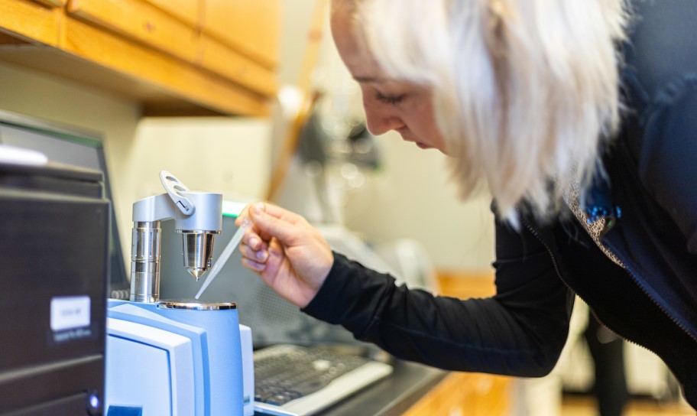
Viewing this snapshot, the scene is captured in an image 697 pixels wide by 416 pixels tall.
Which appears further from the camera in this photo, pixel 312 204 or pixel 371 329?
pixel 312 204

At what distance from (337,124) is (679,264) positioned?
193 centimetres

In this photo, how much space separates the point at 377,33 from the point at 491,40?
10 centimetres

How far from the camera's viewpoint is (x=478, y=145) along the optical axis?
0.63m

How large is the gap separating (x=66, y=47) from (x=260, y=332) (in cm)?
70

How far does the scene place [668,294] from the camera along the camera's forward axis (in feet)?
2.69

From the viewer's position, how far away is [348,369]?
4.33 feet

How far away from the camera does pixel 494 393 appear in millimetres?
2447

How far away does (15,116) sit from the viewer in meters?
1.01

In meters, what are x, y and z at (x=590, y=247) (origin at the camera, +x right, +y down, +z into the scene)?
(0.32, 0.05, 0.93)

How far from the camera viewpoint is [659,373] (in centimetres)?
485

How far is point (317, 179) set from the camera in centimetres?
234

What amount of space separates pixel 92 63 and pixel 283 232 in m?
0.45

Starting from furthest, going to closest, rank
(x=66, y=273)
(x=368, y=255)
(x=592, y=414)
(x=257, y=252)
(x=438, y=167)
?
(x=592, y=414)
(x=438, y=167)
(x=368, y=255)
(x=257, y=252)
(x=66, y=273)

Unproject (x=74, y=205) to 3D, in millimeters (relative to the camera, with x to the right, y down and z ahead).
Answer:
(-207, -2, 530)

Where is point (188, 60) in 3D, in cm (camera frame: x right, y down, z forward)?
(-31, -29, 137)

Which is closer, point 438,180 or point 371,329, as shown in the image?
point 371,329

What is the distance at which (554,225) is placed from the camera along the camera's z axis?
94cm

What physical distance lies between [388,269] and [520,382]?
1744mm

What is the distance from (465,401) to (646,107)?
53.9 inches

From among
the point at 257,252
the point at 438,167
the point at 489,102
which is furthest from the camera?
the point at 438,167

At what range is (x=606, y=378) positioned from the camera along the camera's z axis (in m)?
3.27
